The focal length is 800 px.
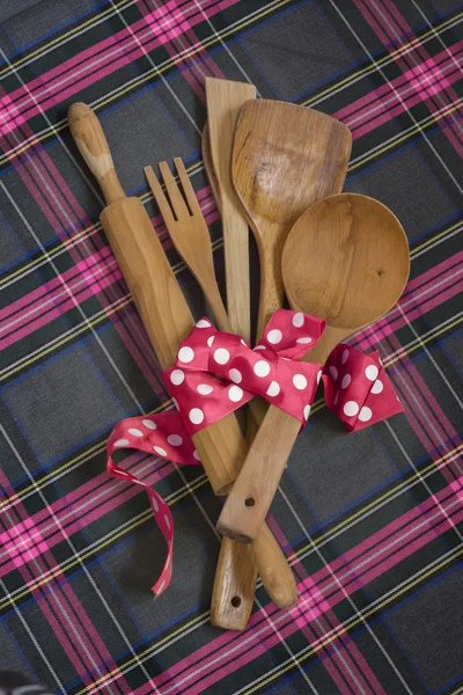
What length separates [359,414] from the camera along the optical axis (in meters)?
0.69

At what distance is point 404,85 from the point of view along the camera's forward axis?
756 mm

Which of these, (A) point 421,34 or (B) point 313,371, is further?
(A) point 421,34

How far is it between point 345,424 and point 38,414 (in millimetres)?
266

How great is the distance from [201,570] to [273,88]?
0.44 m

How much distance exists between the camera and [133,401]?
2.29 feet

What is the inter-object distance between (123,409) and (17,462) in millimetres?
100

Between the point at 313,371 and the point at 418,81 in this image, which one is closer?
the point at 313,371

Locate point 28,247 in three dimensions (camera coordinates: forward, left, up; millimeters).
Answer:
(712, 180, 89)

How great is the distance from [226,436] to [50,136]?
0.32 meters

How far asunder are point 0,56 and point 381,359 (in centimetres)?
44

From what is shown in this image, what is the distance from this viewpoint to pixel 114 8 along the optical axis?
2.44ft

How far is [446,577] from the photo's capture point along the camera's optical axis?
696 mm

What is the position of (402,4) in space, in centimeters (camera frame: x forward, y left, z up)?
(77, -16, 33)

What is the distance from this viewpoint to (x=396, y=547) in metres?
0.70

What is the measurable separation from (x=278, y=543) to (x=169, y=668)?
0.14 meters

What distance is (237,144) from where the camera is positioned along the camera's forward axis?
70 centimetres

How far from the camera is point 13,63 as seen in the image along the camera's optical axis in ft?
2.40

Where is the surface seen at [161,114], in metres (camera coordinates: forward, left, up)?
(0.74, 0.06, 0.21)

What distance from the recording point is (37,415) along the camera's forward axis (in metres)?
0.69
